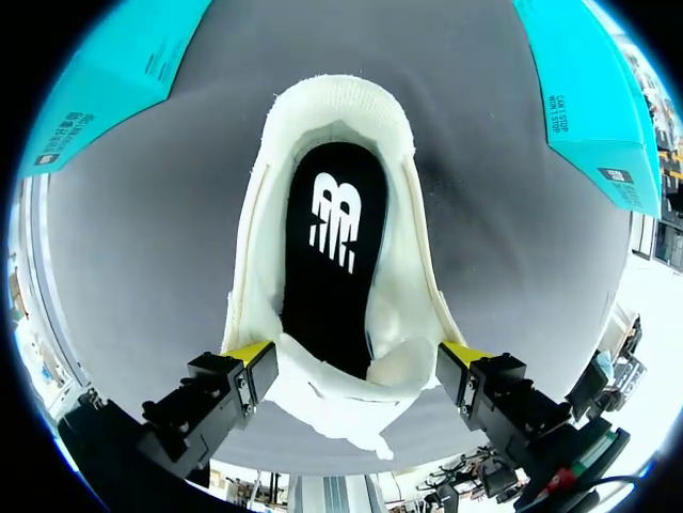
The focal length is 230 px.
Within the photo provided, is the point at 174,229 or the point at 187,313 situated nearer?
the point at 174,229

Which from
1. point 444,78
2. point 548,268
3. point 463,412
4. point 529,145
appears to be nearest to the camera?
point 463,412

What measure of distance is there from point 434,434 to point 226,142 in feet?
1.634

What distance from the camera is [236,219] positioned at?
0.517 ft

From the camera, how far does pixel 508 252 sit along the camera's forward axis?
200 mm

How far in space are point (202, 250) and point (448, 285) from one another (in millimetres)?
227

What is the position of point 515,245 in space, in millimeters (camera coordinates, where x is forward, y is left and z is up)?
(199, -170, 19)

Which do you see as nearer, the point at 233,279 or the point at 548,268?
the point at 233,279

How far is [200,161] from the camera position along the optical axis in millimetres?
138

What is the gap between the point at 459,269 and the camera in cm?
19.7

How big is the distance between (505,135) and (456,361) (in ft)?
0.701

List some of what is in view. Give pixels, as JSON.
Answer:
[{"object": "shoe", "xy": [401, 159]}, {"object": "black insole", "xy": [328, 257]}, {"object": "raised tongue", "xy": [369, 389]}]

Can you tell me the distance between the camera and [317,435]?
0.837 ft

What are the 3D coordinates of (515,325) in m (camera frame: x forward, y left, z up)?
(0.238, -0.210, -0.083)

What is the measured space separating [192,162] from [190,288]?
4.48 inches

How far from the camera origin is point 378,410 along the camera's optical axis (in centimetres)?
10.8

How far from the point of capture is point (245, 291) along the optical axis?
3.60 inches

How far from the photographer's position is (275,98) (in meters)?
0.132
